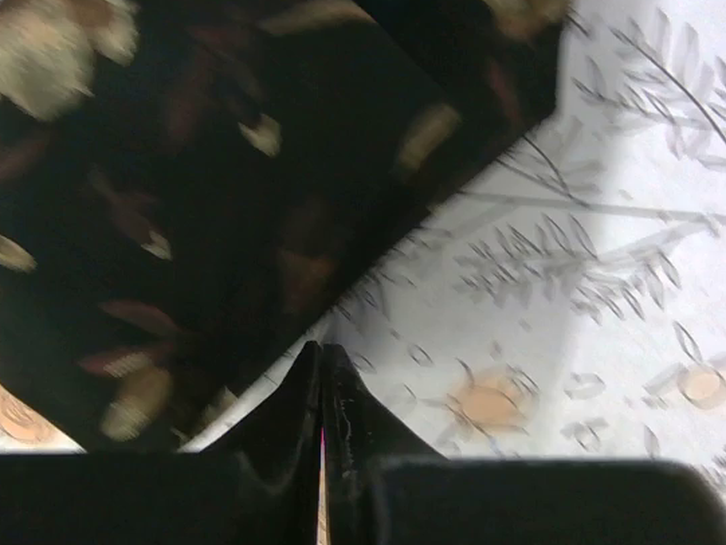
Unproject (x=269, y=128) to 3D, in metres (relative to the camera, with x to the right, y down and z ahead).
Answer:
(-0.017, -0.027, 0.107)

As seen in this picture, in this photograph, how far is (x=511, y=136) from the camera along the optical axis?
0.126m

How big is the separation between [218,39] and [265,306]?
5.0cm

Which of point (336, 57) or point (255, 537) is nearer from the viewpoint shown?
point (255, 537)

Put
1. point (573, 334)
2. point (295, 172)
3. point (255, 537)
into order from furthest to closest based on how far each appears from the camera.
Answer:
point (573, 334) > point (295, 172) > point (255, 537)

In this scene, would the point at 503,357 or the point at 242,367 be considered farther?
the point at 503,357

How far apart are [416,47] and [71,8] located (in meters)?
0.065

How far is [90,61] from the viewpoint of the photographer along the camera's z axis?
0.098m

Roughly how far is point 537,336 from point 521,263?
18 millimetres

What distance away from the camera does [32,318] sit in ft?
0.342

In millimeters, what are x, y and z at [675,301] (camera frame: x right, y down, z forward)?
(70, 7, 133)

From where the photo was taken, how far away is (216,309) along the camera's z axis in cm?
11.1

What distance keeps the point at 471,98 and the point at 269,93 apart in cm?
4.1

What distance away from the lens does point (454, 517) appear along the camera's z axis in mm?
32

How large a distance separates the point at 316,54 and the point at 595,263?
7.7 centimetres

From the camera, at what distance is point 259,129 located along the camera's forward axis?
0.350 feet

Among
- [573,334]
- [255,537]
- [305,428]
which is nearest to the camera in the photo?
[255,537]

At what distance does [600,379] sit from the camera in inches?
5.53

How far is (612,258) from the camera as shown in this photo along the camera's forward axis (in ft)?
0.438

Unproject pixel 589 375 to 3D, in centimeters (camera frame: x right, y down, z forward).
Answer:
(5.4, 2.5, 14.1)

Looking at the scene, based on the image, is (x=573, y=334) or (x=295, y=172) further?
(x=573, y=334)

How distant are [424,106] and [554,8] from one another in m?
0.032

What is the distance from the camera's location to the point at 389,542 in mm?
31
